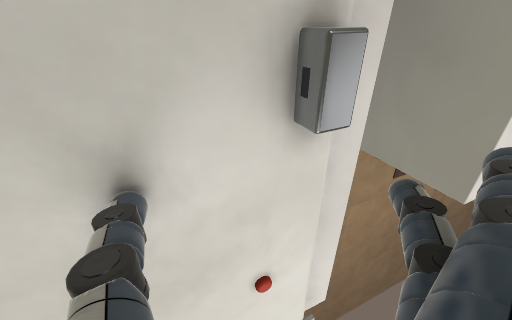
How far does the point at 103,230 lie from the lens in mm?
102

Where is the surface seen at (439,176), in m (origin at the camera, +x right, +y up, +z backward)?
(0.382, -0.034, -0.494)

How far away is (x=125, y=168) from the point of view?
13.4 centimetres

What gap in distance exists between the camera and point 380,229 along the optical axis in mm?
2322

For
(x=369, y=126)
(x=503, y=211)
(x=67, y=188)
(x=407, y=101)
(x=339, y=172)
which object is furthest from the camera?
(x=369, y=126)

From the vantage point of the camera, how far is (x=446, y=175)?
481 mm

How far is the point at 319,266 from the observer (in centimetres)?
32.6

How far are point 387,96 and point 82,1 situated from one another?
607mm

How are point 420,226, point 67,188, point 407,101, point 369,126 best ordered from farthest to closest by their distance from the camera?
point 369,126 > point 407,101 > point 67,188 > point 420,226

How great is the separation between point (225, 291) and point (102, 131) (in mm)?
182

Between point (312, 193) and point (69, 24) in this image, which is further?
point (312, 193)

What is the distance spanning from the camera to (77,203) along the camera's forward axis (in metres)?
0.132

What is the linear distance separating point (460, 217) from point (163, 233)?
4208 millimetres

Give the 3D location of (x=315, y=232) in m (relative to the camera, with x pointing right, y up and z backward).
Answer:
(0.062, -0.076, -0.248)

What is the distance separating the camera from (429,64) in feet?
1.524

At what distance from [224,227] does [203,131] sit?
0.084 meters

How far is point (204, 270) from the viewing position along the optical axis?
20.1cm

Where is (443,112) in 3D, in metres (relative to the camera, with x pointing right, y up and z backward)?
(0.364, 0.092, -0.461)

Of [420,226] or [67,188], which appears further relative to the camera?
[67,188]

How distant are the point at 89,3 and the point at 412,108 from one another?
58.4 centimetres

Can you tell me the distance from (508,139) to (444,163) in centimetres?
9.9

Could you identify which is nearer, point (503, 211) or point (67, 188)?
point (503, 211)

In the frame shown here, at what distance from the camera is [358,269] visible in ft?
8.307
